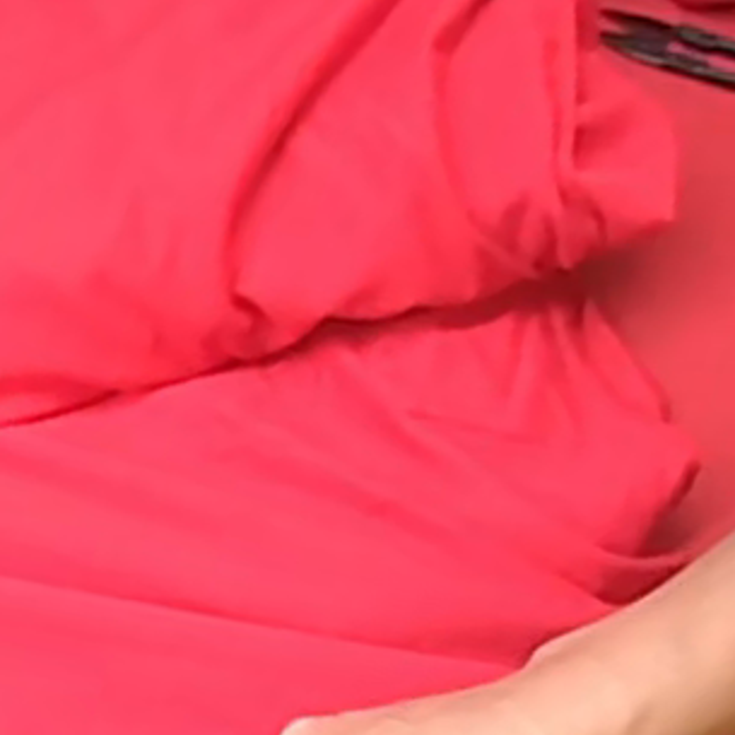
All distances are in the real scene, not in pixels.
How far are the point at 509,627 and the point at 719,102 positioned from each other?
260mm

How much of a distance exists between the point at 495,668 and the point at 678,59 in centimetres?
28.9

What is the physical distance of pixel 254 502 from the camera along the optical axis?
0.492 metres

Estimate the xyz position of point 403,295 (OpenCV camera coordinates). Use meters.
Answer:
(0.012, -0.024, 0.520)

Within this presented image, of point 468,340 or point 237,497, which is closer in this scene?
point 237,497

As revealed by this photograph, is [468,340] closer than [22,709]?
No

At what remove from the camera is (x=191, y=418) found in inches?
20.37

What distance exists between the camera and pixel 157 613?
0.466 m

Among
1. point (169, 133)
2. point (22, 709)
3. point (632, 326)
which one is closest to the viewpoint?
point (22, 709)

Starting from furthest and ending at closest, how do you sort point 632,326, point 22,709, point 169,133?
1. point 632,326
2. point 169,133
3. point 22,709

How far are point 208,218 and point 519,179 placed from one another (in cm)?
10.4

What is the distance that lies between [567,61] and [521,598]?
197mm

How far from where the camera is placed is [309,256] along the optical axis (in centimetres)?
50.7

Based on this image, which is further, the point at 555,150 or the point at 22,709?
the point at 555,150

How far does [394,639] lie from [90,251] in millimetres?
155

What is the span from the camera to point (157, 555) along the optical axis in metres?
0.480

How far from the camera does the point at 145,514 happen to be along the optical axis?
1.608 feet

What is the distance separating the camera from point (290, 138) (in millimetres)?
516

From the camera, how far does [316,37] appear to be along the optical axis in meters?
0.527

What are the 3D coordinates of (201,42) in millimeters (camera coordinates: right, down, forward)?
(-56, -110, 522)

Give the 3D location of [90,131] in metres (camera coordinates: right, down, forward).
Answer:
(-0.091, -0.078, 0.508)

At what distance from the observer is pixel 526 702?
395 millimetres

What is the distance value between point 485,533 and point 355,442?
0.055 m
